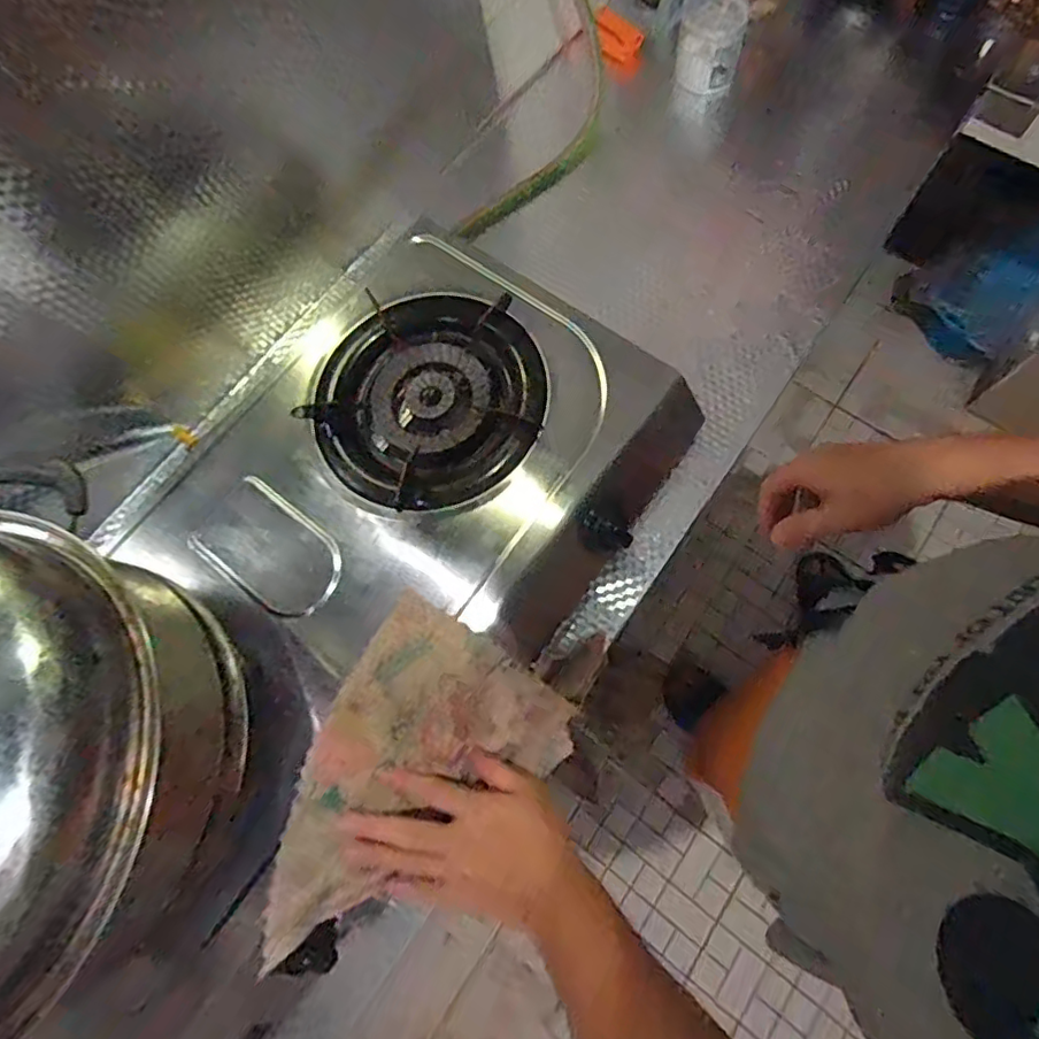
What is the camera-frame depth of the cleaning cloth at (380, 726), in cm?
54.5
